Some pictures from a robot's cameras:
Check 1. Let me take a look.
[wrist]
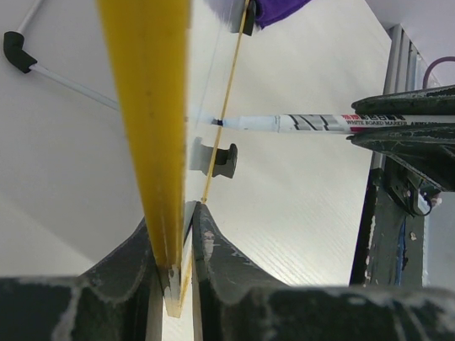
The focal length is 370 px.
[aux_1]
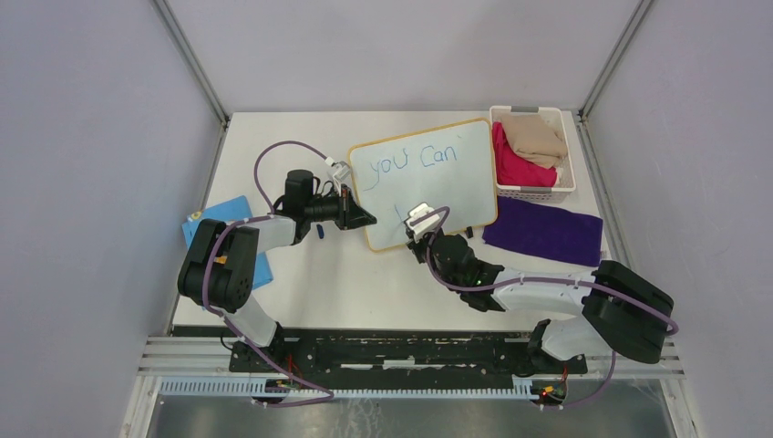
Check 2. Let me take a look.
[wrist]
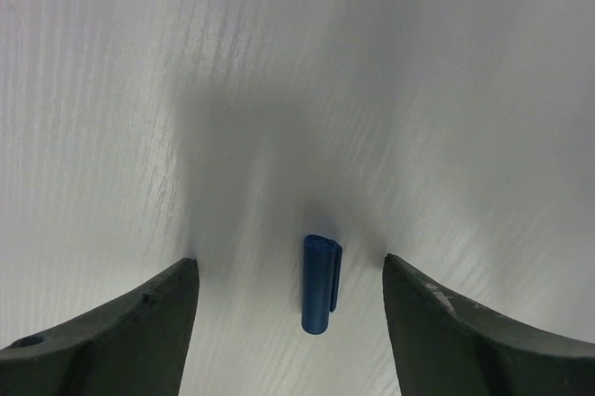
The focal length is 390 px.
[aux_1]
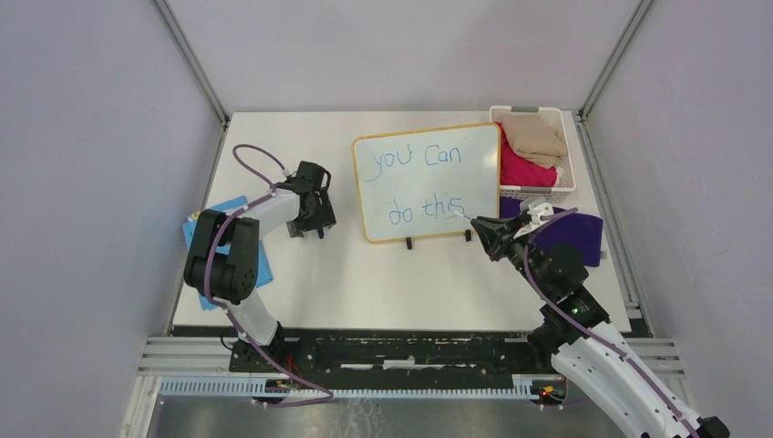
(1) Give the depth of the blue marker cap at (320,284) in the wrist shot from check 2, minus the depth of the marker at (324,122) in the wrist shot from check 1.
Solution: -1.5 inches.
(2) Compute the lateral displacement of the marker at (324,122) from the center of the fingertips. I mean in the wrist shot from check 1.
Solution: 3.0 inches to the right.
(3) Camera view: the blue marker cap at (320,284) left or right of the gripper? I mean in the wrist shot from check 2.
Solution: Right.
